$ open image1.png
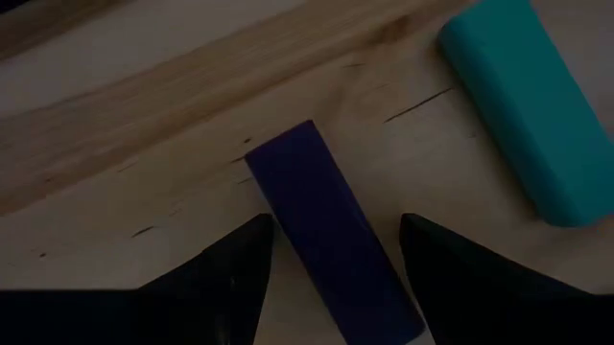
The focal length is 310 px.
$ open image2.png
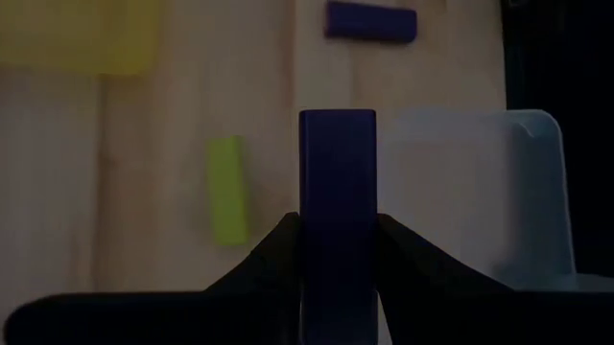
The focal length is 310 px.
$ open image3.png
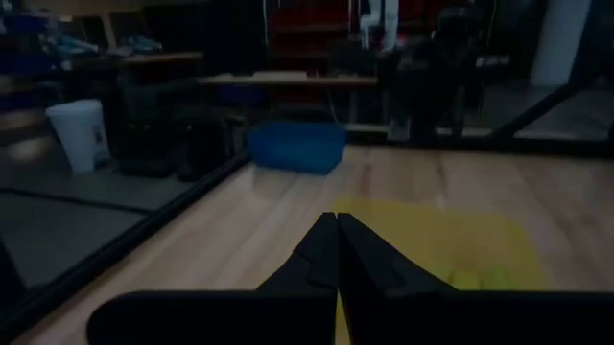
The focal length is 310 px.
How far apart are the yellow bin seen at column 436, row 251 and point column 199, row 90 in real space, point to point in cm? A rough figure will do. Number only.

389

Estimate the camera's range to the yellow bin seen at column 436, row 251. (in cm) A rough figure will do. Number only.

34

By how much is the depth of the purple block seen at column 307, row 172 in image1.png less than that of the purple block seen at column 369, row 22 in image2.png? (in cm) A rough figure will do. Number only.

16

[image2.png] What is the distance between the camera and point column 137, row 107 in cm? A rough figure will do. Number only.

22

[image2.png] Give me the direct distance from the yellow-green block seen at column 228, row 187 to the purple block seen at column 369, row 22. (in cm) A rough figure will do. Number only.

17

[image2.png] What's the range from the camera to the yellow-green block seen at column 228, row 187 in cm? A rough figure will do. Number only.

22

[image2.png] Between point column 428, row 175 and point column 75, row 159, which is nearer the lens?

point column 75, row 159

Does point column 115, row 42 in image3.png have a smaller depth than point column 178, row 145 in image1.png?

nope

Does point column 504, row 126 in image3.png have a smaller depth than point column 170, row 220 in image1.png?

nope

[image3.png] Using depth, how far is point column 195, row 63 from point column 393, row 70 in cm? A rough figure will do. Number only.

377

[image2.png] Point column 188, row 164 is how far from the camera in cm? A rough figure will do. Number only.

23

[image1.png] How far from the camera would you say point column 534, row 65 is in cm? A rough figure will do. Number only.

9

